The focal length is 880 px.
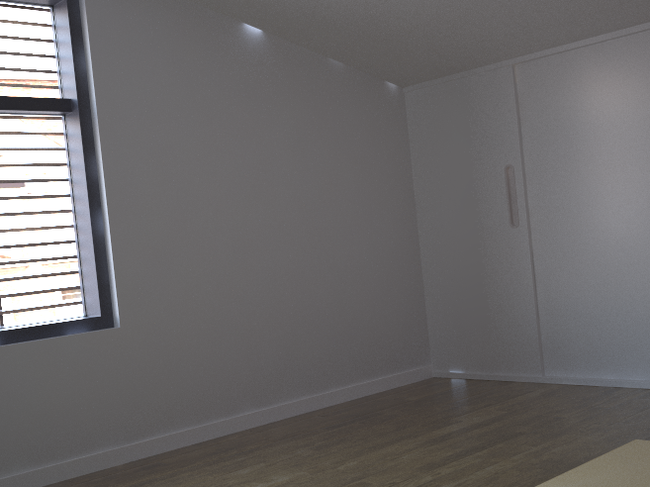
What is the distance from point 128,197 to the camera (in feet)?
13.0

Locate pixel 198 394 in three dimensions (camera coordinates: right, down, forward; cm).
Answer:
(-60, 72, 414)

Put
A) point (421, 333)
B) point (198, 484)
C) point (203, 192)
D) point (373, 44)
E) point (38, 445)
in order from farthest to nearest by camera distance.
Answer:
point (421, 333) > point (373, 44) > point (203, 192) > point (38, 445) > point (198, 484)

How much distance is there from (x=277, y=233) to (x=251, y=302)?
0.40m

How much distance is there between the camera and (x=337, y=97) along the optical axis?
4.93m

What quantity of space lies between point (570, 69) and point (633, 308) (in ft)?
4.12

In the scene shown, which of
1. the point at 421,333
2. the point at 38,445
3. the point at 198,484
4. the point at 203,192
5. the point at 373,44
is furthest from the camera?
the point at 421,333

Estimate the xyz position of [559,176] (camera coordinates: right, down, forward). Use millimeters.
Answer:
(1231, -350, 4636)

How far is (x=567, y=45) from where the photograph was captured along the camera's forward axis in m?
4.51

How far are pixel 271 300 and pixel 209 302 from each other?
0.39m

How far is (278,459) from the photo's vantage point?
3.63 metres

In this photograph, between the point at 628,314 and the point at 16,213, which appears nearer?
the point at 16,213

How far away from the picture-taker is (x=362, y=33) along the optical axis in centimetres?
453

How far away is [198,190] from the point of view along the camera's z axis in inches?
167

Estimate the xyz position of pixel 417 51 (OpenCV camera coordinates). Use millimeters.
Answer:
(493, -1026, 4740)

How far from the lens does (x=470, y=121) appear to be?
499 centimetres

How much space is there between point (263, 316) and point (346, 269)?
0.65m

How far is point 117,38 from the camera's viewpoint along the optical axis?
13.1ft

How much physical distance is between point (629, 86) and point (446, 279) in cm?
152

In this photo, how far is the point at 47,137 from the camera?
390 centimetres

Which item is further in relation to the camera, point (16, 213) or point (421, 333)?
point (421, 333)

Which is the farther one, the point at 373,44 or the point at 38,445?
the point at 373,44

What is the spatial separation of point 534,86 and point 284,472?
2509 millimetres
